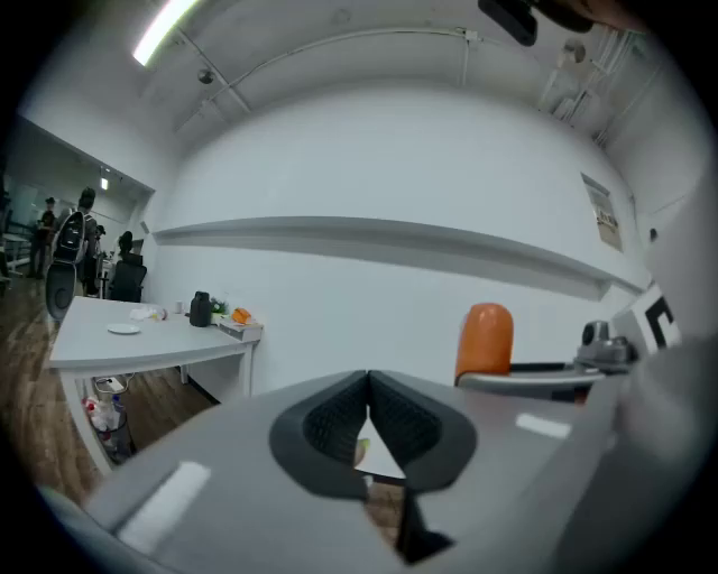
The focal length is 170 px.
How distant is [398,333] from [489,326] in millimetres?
682

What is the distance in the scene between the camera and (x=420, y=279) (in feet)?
2.541

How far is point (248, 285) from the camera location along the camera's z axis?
1.000 meters

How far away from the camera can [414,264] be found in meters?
0.790

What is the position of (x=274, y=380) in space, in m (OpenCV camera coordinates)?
(-0.520, 0.556, 0.861)

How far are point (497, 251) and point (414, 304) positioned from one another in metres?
0.510

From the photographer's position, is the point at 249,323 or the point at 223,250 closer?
the point at 249,323

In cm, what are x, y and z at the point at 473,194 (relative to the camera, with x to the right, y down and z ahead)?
(52.2, -43.3, 65.0)

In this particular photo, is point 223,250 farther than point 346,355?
Yes

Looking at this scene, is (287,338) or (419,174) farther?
(287,338)

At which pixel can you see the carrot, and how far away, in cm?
[485,341], 10.7 cm

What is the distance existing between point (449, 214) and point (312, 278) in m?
0.743

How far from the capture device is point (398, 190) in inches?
28.54

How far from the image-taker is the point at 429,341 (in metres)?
0.729

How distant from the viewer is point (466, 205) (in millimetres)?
653

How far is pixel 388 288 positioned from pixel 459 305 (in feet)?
1.124

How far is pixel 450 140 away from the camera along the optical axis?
704mm

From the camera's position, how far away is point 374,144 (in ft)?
2.594
